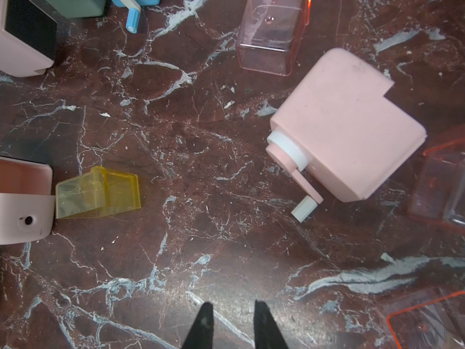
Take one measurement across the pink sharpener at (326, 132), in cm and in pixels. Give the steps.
Real size ≈ 7.6 cm
Opposite edges: (289, 95), (380, 185)
Size in the image = √((380 - 289)² + (185 - 95)²) = 128 px
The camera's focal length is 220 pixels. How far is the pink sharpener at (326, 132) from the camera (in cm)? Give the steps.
Distance = focal length · real size / size in the image = 220 · 7.6 / 128 = 13.1 cm
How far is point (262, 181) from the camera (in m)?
0.20
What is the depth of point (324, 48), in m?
0.19
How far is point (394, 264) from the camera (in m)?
0.17
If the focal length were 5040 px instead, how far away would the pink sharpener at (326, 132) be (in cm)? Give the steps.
Distance = focal length · real size / size in the image = 5040 · 7.6 / 128 = 299.2 cm
